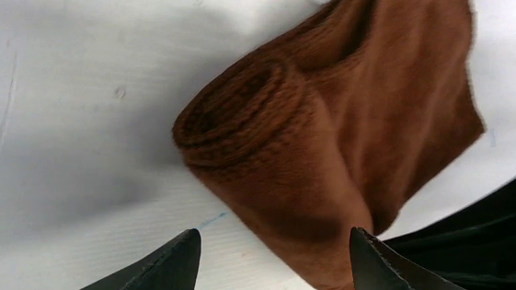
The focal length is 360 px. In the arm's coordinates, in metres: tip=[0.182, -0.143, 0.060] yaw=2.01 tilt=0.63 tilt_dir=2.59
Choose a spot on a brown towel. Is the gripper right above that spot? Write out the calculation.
Brown towel: at (319, 133)
Going straight down, the gripper lands at: (258, 212)
Error right in the picture ≈ 0.025 m
Error up in the picture ≈ 0.037 m
Picture right, in the arm's axes = (cos(yaw), sin(yaw)) = (cos(2.01), sin(2.01)) = (-0.425, 0.905)
Picture up, in the arm's axes = (-sin(yaw), cos(yaw)) = (-0.905, -0.425)
Move = error right * picture right + error up * picture up = 0.025 * (-0.425, 0.905) + 0.037 * (-0.905, -0.425) = (-0.044, 0.007) m
Target = tip + move = (0.182, -0.143) + (-0.044, 0.007) = (0.138, -0.136) m
Length of the move = sqrt((-0.044)^2 + 0.007^2) = 0.045 m
Lined up (within 0.02 m)? 0.045 >= 0.02, so no
